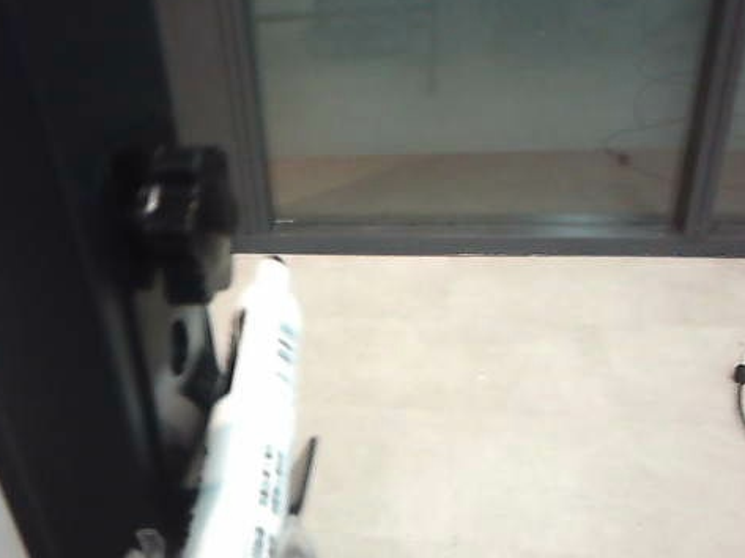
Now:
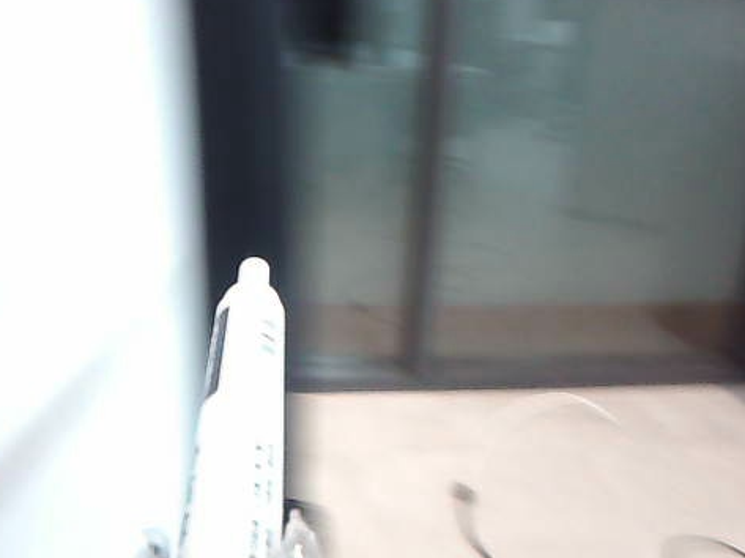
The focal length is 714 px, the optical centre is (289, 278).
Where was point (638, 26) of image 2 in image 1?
out of view
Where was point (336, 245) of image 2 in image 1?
[590, 72]
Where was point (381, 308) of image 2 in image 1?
[650, 157]
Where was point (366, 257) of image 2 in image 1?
[630, 87]
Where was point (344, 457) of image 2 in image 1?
[586, 327]
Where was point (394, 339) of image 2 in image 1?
[663, 192]
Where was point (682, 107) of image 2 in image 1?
out of view
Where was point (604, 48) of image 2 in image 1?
out of view
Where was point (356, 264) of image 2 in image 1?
[617, 96]
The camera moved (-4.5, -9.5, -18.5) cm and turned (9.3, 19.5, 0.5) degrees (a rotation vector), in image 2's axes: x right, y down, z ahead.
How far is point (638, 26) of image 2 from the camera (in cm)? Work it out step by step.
Match in image 1: out of view, so can't triangulate
Depth ≈ 199.0 cm
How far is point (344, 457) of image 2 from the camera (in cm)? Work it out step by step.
Match in image 1: (586, 327)
Lens distortion: small
Corrected for the turn = (586, 327) rotated by (-9.3, -19.5, -0.5) degrees = (332, 437)
Parallax in y = 437 - 457 = -20 px
Pixels from centre = 437 - 278 = 159 px
Depth = (focal length × move down - pixels from centre × move ahead) / parallax = (714 × (-9.5) - 159 × (-18.5)) / (-20) = (-6783 - (-2941.5)) / (-20) = -3841.5 / (-20) = 192.1 cm
